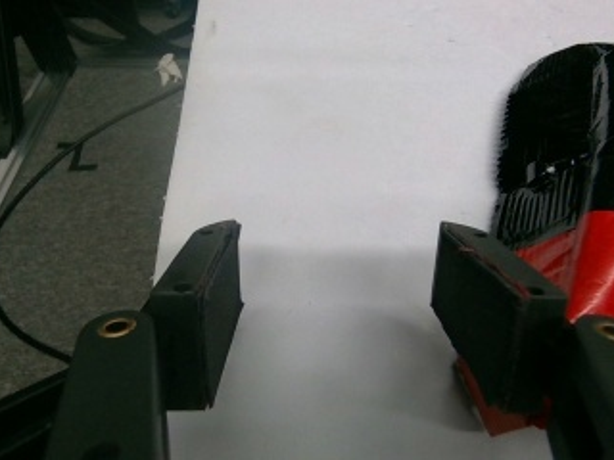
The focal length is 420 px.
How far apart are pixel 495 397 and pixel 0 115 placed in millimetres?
1384

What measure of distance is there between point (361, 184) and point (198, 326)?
90 mm

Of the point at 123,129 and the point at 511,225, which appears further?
the point at 123,129

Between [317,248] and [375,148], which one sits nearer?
[317,248]

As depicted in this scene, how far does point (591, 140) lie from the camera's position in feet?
0.396

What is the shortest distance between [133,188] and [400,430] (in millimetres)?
1022

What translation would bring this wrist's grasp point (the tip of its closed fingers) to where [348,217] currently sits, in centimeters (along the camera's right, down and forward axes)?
(0.6, -1.2, 2.3)

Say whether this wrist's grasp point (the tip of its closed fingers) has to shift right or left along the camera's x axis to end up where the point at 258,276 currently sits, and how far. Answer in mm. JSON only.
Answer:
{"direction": "left", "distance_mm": 22}

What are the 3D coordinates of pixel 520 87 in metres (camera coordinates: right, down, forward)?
(0.086, -0.058, 0.169)

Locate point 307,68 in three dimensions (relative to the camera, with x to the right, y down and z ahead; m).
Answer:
(0.000, -0.070, 0.179)

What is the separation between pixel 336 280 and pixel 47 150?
47.28 inches

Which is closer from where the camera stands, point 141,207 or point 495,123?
point 495,123

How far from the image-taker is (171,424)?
3.96 inches

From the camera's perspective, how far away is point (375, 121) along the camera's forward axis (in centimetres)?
16.2

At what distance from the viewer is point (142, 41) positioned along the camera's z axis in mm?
1287

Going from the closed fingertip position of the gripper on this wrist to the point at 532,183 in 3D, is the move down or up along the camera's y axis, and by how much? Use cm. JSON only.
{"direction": "up", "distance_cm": 2.2}

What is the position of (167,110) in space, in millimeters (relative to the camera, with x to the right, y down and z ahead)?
(-394, -339, 1169)

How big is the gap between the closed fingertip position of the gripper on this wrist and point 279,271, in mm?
20

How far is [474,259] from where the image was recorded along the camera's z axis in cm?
8.0

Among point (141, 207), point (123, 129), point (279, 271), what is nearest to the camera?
point (279, 271)

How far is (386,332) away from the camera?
0.116 metres

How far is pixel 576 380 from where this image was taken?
0.060m

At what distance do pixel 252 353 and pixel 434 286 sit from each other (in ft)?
0.167

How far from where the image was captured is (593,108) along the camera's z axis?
0.131 metres

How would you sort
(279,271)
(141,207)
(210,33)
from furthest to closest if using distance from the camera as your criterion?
(141,207)
(210,33)
(279,271)

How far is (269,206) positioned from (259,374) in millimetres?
55

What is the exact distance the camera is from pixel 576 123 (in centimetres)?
13.2
